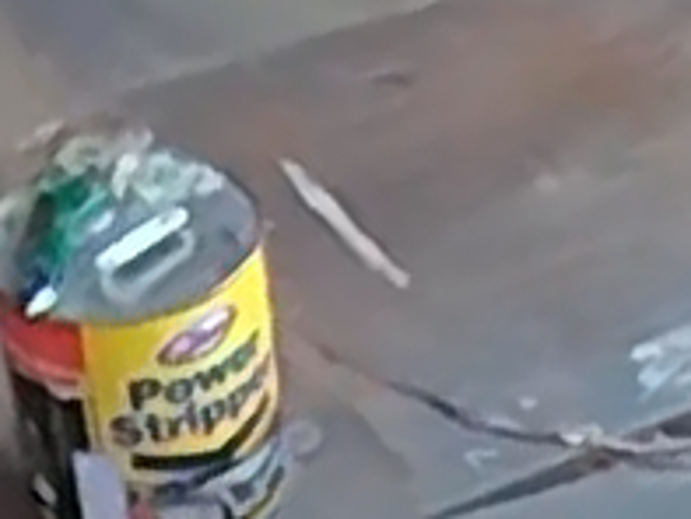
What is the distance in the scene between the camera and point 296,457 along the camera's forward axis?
1.42 metres

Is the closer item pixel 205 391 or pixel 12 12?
pixel 205 391

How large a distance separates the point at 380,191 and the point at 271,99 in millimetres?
182

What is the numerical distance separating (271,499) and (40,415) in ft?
0.55

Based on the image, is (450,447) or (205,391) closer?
(205,391)

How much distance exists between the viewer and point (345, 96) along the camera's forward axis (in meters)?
1.87

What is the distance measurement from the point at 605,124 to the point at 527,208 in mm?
126

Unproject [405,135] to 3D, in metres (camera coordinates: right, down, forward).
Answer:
(0.050, -0.103, 1.820)

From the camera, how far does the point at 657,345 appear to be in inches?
60.23

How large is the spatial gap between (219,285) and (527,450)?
0.30 metres

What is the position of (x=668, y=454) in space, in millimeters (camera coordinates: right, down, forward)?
(214, 129, 1452)

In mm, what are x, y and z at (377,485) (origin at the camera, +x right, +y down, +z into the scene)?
(20, 146, 1414)

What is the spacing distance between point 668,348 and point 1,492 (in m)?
0.47

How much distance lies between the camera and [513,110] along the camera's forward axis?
185.7 centimetres

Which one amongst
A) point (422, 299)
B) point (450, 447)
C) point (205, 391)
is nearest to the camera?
point (205, 391)

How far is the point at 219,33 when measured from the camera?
76.99 inches

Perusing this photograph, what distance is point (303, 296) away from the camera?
1.57 m

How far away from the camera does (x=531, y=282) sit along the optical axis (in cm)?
162.8

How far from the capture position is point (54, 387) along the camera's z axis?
1.26 metres

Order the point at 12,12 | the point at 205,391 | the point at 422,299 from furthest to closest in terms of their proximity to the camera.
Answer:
the point at 12,12 > the point at 422,299 > the point at 205,391

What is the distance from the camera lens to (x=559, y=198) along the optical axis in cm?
174.2

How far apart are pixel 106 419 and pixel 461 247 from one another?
47.9 centimetres
